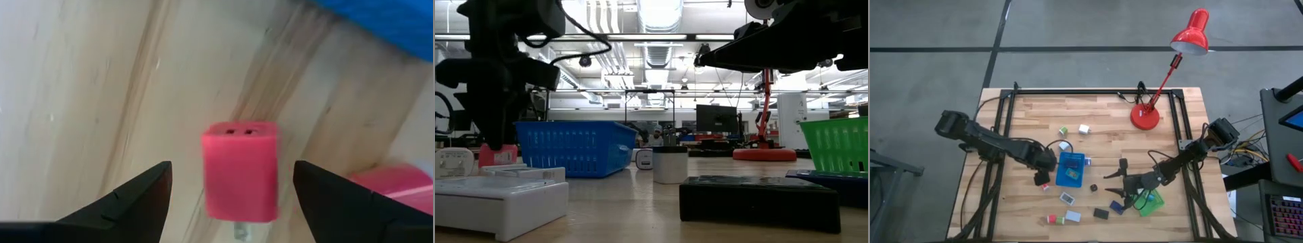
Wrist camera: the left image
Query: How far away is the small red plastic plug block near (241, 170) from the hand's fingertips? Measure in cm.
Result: 0.6cm
